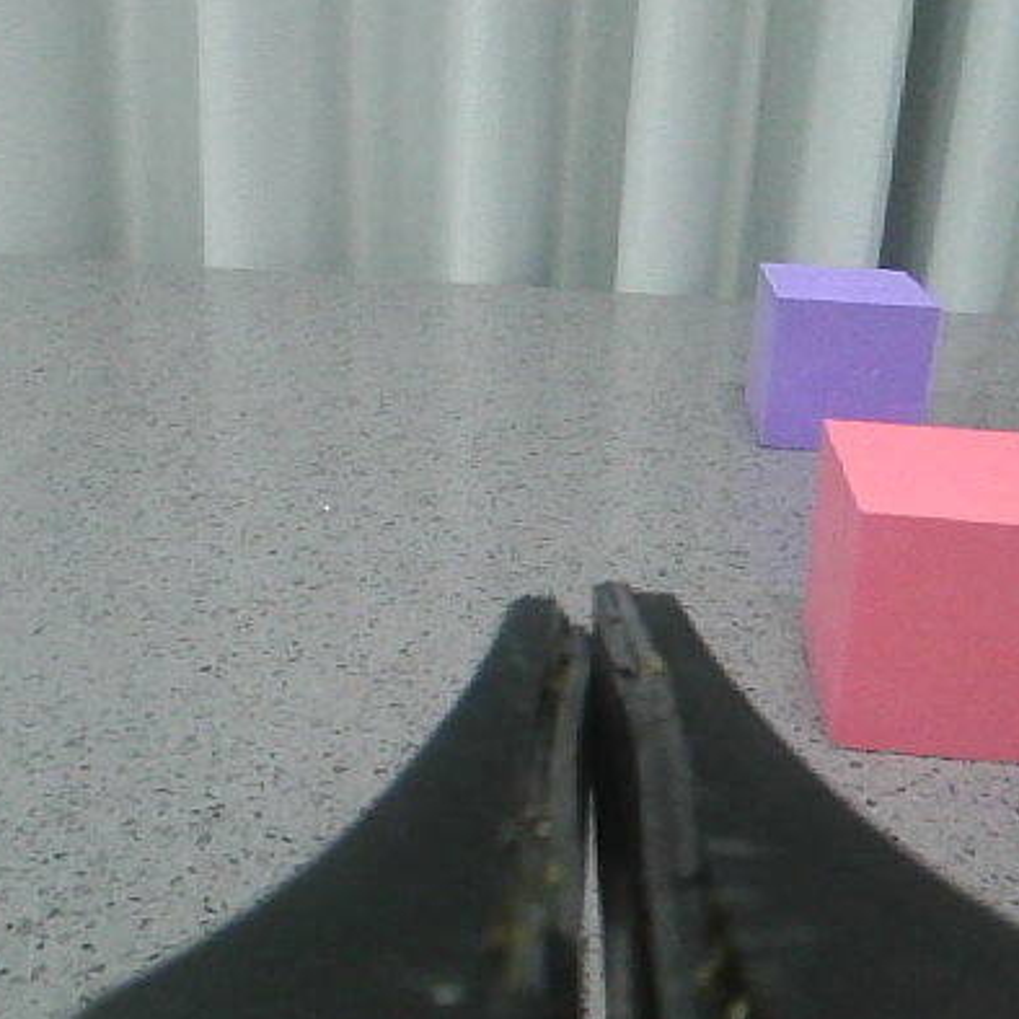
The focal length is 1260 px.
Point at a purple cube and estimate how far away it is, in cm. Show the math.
Position in the image: (839, 353)
Opposite edges: (753, 354), (931, 365)
Apparent span = sqrt((931 - 753)^2 + (365 - 354)^2) = 178 px
True span ≈ 6.8 cm
Distance = focal length * true span / apparent span = 1260 * 6.8 / 178 = 48.1 cm
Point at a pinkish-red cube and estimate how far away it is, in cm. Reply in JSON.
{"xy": [963, 588], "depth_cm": 28.5}
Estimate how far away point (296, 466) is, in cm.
44.3
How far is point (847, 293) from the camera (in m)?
0.479
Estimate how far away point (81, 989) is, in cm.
21.8
